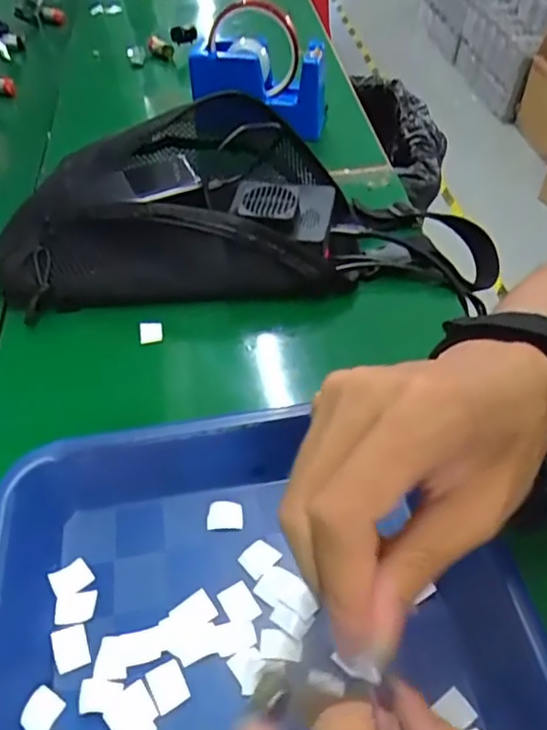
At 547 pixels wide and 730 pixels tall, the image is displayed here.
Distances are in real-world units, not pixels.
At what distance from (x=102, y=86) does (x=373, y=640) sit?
0.75 meters

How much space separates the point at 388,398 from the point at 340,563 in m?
0.05

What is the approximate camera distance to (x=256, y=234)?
0.43 meters

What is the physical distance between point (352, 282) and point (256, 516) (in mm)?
207

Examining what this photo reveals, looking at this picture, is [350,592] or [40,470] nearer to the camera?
[350,592]

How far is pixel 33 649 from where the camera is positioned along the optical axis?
280mm

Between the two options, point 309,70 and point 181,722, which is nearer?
point 181,722

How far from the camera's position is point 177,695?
262mm

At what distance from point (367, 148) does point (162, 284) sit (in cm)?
38.8

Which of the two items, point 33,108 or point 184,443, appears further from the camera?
point 33,108

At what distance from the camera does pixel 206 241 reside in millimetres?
428

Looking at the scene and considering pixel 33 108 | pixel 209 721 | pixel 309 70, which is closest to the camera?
pixel 209 721

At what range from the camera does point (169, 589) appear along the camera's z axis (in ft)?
0.98

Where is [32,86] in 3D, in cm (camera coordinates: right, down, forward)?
(-33.5, -38.6, 84.4)

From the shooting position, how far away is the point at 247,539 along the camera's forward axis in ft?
1.03

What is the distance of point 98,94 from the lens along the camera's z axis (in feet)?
2.43

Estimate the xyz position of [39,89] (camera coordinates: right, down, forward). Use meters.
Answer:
(-0.330, -0.388, 0.857)

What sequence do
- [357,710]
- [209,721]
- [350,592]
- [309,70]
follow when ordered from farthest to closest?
[309,70], [209,721], [350,592], [357,710]

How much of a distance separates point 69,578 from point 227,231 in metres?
0.25

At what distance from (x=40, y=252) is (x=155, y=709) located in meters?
0.32

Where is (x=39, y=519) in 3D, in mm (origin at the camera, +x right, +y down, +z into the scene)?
(-127, 84, 317)

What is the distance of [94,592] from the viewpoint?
0.980ft

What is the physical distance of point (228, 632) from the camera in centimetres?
28.2
